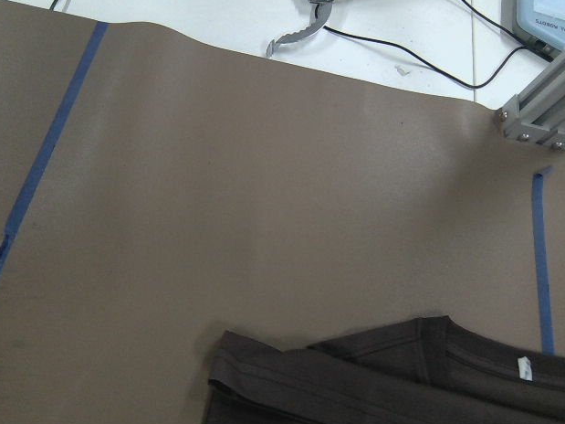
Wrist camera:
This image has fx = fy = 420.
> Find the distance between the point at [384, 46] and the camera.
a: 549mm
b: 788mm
a
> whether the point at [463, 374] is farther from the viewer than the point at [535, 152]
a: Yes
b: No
b
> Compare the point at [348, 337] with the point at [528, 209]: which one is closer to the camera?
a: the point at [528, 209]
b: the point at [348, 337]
b
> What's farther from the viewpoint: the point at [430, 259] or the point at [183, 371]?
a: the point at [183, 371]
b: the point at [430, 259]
b
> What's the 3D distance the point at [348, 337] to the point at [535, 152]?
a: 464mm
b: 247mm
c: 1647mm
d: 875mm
b
